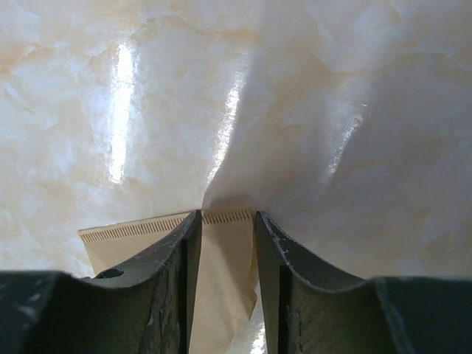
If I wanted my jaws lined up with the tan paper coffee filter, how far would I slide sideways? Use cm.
0.3 cm to the left, approximately.

